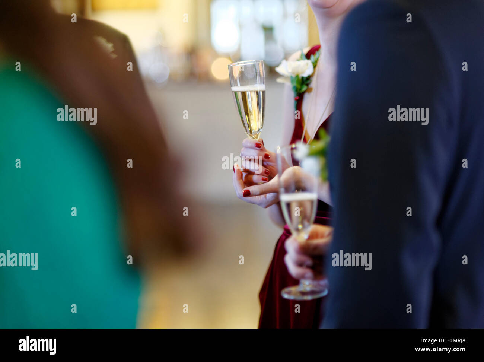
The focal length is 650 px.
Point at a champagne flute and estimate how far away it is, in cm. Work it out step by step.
Position in the image: (300, 210)
Opposite edges: (295, 145), (309, 299)
Size in the image = √((309 - 295)² + (299 - 145)²) = 155 px
Actual size ≈ 20.2 cm
Distance from the camera = focal length × actual size / size in the image = 650 × 20.2 / 155 = 84.7 cm
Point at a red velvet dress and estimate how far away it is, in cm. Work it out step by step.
Position in the image: (278, 268)
Opposite edges: (282, 326), (317, 45)
Size in the image = √((317 - 282)² + (326 - 45)²) = 283 px
Actual size ≈ 49.5 cm
Distance from the camera = focal length × actual size / size in the image = 650 × 49.5 / 283 = 113.7 cm
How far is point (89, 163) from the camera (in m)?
1.036
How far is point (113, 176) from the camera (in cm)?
105.5
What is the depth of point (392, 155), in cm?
77.8
